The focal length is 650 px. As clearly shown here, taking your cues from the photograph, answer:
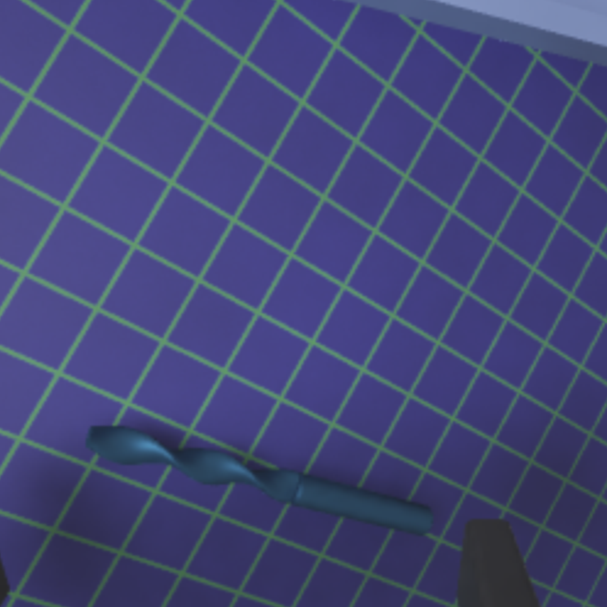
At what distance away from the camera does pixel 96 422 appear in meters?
0.166

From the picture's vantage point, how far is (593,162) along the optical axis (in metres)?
0.198

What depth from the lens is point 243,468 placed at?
17.1 cm

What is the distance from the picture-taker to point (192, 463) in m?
0.167

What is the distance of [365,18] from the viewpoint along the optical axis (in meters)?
0.170

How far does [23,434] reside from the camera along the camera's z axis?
6.34 inches

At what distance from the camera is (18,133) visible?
0.494 ft
